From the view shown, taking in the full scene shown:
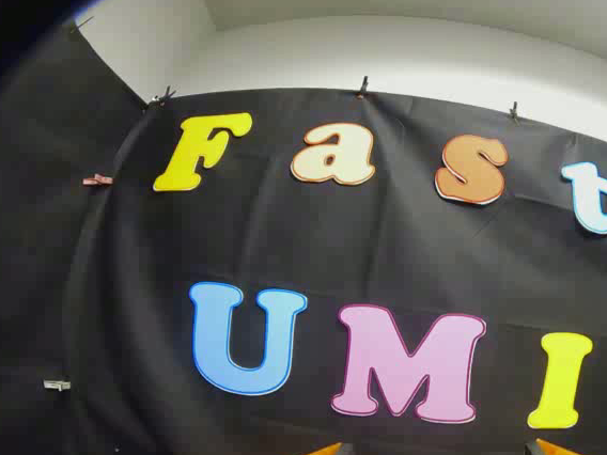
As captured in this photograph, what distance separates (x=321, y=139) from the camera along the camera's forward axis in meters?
1.049

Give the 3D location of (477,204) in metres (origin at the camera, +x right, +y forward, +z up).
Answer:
(0.451, 0.853, 0.085)

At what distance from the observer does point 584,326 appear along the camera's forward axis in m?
0.639

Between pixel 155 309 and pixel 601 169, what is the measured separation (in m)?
1.463

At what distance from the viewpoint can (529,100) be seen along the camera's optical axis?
1041 mm

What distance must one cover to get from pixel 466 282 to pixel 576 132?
29.87 inches

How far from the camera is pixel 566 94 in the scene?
104.0 cm

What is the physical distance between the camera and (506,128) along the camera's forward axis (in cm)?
94.5

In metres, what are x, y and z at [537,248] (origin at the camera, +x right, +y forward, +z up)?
(0.596, 0.762, -0.040)

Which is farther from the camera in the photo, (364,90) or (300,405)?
(364,90)

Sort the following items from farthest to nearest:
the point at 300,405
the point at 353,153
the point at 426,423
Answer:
the point at 353,153 → the point at 300,405 → the point at 426,423

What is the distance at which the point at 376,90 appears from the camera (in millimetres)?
1157

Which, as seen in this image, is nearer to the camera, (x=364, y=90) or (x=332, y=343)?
(x=332, y=343)

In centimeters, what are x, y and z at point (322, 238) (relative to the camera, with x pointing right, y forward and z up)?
(4.9, 91.0, -3.3)

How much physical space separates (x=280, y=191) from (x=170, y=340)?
0.561m

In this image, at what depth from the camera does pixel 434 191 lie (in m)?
0.898

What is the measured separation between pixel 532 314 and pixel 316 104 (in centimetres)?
99.2

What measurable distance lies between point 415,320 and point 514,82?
1127 millimetres

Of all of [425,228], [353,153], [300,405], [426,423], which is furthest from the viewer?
[353,153]

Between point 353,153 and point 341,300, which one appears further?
point 353,153

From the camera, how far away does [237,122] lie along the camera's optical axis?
1171mm

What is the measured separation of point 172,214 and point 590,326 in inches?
50.06

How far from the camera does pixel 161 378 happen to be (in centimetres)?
87.6
